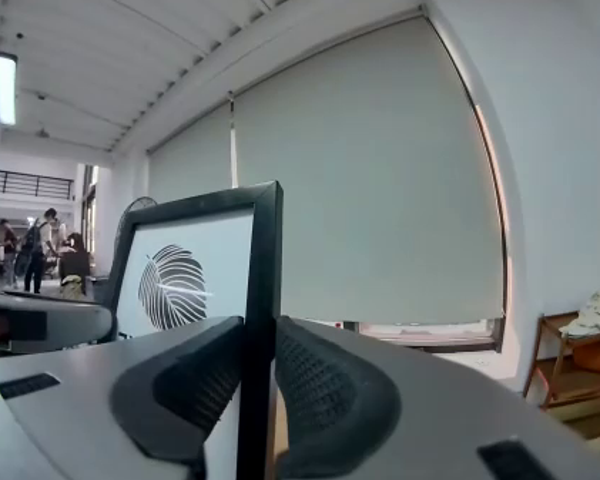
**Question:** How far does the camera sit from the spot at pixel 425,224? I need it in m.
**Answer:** 1.323m

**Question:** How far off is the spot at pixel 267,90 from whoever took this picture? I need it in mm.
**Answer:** 1748mm

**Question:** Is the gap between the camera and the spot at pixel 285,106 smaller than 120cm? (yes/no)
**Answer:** No

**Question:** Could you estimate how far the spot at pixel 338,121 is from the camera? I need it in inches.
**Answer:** 59.3in

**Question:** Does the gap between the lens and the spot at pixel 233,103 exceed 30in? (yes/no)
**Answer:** Yes

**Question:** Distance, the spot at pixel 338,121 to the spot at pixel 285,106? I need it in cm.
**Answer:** 53.0cm

